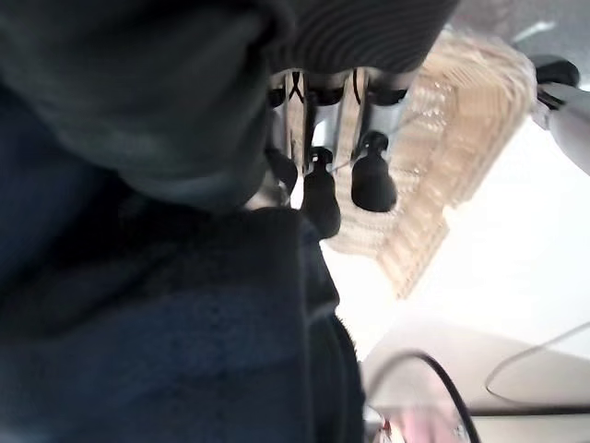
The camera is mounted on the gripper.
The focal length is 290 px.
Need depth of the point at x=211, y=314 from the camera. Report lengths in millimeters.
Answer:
68 mm.
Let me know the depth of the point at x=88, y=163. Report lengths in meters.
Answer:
It's 0.069 m away.
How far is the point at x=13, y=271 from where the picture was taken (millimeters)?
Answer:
Roughly 68 mm from the viewpoint.
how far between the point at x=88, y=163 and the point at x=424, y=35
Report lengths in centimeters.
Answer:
~8.6 cm
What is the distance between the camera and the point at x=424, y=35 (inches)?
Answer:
2.8 in, roughly.
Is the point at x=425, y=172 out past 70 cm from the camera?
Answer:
No
